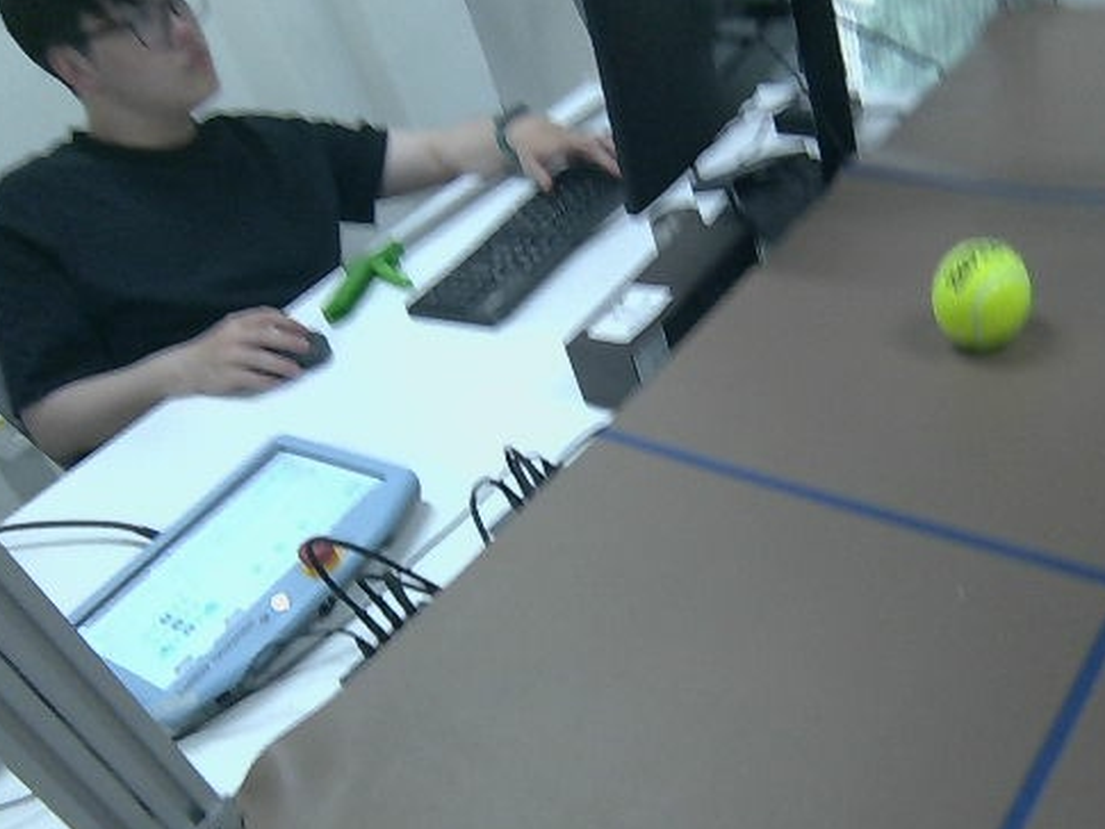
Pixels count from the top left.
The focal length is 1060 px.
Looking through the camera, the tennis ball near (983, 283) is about 690 millimeters away.
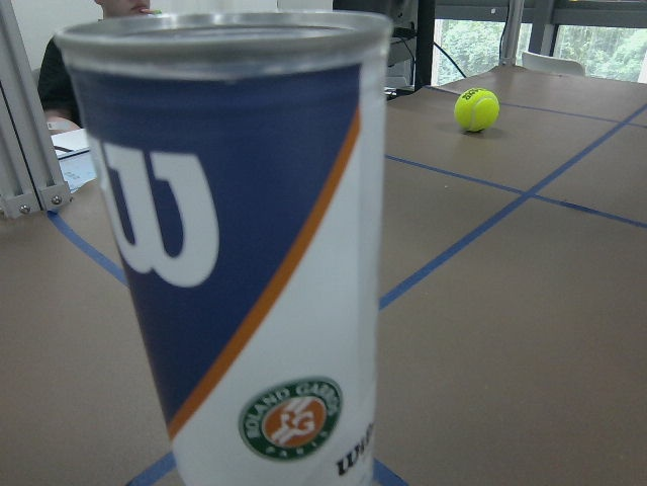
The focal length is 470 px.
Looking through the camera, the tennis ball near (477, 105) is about 721 millimeters away.
